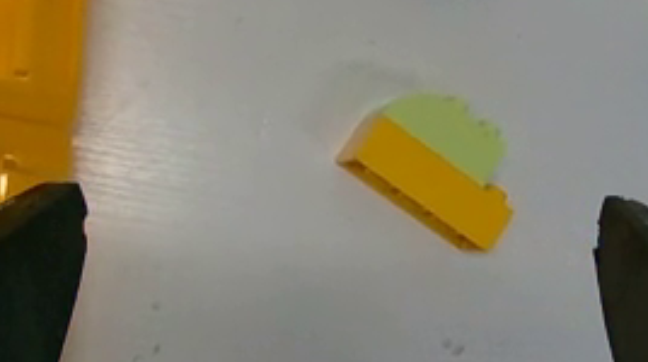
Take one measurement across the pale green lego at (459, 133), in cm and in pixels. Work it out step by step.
Real size ≈ 4.4 cm
Edges: (407, 96), (499, 162)
Apparent size = √((499 − 407)² + (162 − 96)²) = 113 px
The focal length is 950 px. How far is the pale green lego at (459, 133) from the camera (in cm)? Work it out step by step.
Distance from the camera = focal length × real size ÷ apparent size = 950 × 4.4 ÷ 113 = 37.0 cm
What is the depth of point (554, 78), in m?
0.407
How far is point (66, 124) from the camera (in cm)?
32.2
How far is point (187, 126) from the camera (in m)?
0.363
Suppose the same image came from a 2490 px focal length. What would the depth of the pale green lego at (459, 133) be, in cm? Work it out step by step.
Distance from the camera = focal length × real size ÷ apparent size = 2490 × 4.4 ÷ 113 = 97.0 cm
